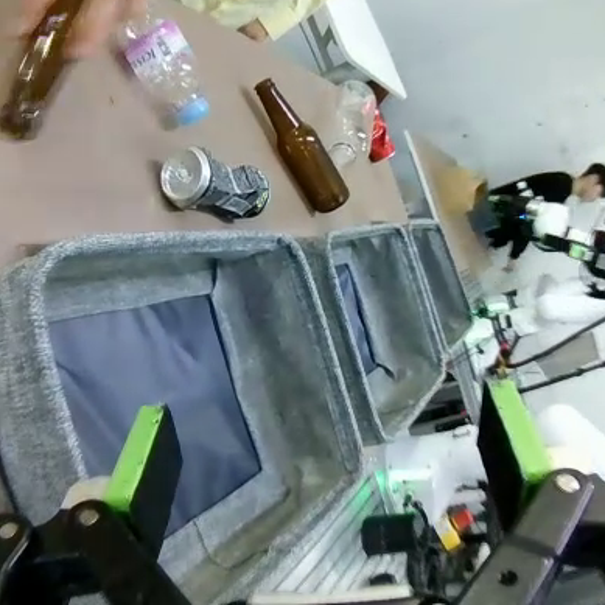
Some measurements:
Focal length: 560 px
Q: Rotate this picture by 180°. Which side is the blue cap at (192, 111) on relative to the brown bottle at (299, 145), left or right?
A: right
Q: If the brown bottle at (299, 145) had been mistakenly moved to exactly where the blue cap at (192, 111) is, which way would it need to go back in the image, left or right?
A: right
